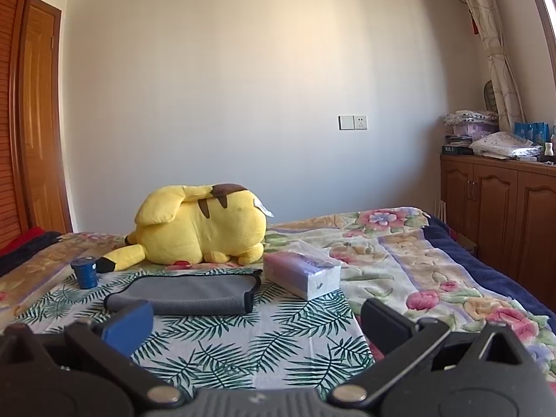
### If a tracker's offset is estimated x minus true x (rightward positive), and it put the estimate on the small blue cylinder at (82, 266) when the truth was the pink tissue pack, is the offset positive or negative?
negative

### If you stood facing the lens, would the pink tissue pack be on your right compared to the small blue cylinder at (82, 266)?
no

